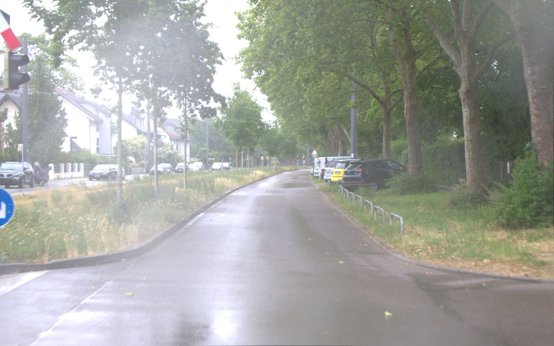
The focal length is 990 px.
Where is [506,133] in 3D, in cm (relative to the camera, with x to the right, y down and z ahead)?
(989, -152, 4224)

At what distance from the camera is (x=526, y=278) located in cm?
1400

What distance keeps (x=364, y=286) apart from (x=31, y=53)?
582 centimetres

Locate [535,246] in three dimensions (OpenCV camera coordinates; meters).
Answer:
(4.44, 1.30, 16.84)

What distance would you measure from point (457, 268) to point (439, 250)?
2.16 m

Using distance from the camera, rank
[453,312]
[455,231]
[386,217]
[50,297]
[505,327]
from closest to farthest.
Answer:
[505,327] < [453,312] < [50,297] < [455,231] < [386,217]

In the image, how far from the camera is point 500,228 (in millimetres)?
20657

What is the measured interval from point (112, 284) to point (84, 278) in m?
0.42

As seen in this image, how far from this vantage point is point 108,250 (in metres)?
15.3

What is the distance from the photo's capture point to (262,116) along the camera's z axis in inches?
2689

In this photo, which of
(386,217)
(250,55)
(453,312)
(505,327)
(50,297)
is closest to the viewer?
(505,327)

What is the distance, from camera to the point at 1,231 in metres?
14.2

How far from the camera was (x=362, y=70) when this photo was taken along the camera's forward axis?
161 feet

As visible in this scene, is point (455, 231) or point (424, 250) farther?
point (455, 231)

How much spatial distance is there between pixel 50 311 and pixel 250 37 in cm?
3823

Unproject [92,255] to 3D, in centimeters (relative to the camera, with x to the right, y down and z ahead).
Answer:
(-274, 128, 1479)

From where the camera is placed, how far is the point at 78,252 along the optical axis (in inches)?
573

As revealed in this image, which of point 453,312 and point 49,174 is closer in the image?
point 453,312

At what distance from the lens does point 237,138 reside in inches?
2652

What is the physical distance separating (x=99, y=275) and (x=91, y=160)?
1681 mm

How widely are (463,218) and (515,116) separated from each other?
1584 cm

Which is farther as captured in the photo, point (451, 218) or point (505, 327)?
point (451, 218)

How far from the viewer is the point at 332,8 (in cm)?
3570
